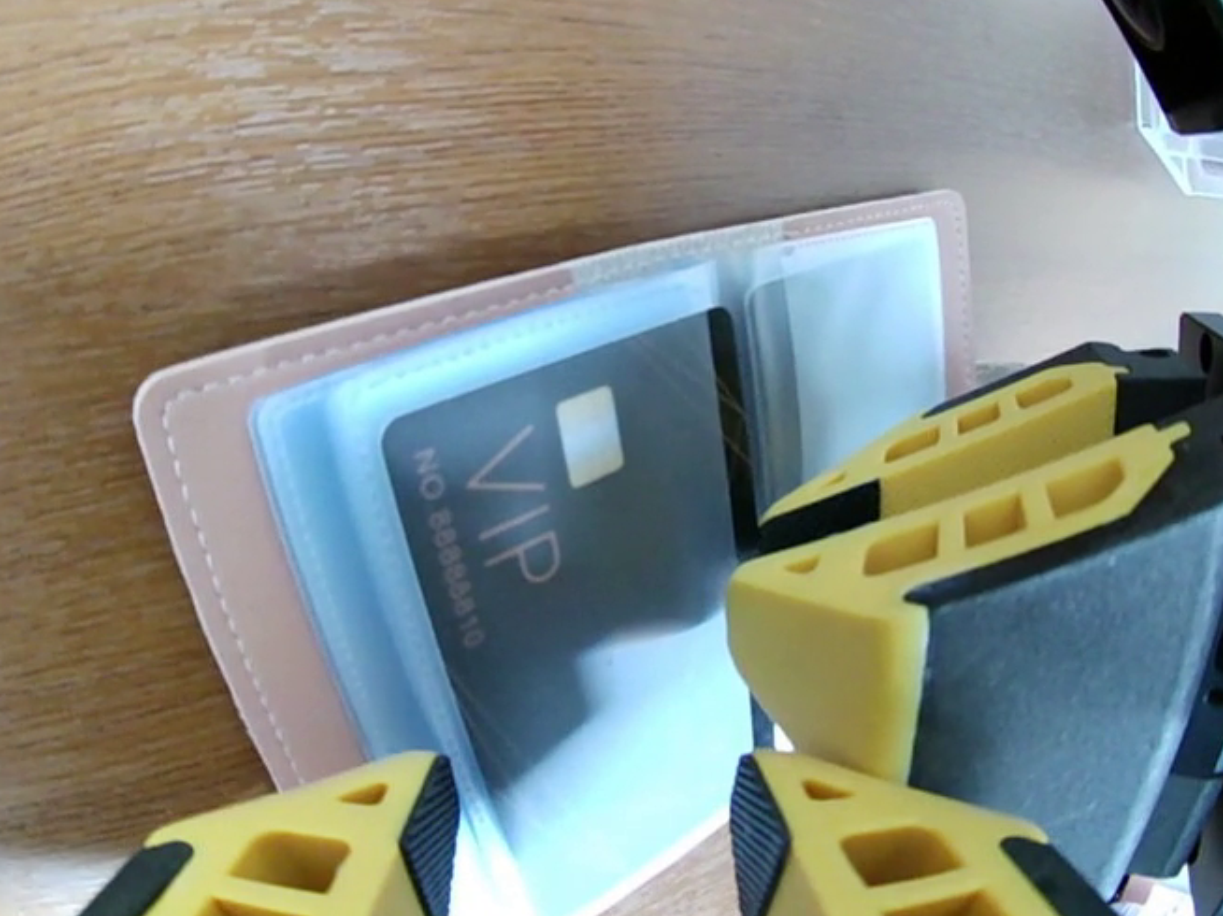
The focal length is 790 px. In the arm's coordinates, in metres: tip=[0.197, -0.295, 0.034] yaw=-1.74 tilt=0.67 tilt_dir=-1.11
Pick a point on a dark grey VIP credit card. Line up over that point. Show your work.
Dark grey VIP credit card: at (530, 543)
Going straight down, the gripper lands at: (569, 728)
Error right in the picture ~ -0.006 m
Error up in the picture ~ 0.027 m
Picture right, in the arm's axes = (cos(yaw), sin(yaw)) = (cos(-1.74), sin(-1.74)) = (-0.168, -0.986)
Picture up, in the arm's axes = (-sin(yaw), cos(yaw)) = (0.986, -0.168)
Move = error right * picture right + error up * picture up = -0.006 * (-0.168, -0.986) + 0.027 * (0.986, -0.168) = (0.028, 0.001) m
New position = tip + move = (0.197, -0.295) + (0.028, 0.001) = (0.225, -0.294) m
Distance to move = sqrt(0.028**2 + 0.001**2) = 0.028 m
Lined up to begin with (within 0.02 m)? 0.028 >= 0.02, so no
